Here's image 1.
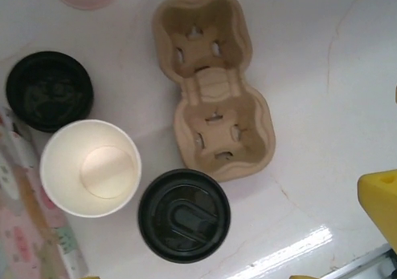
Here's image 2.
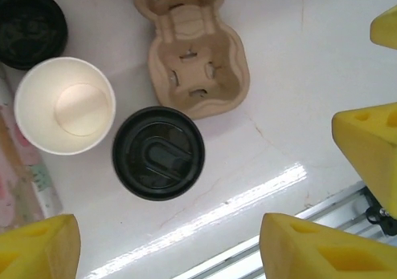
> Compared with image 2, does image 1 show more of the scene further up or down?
up
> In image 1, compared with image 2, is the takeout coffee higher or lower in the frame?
lower
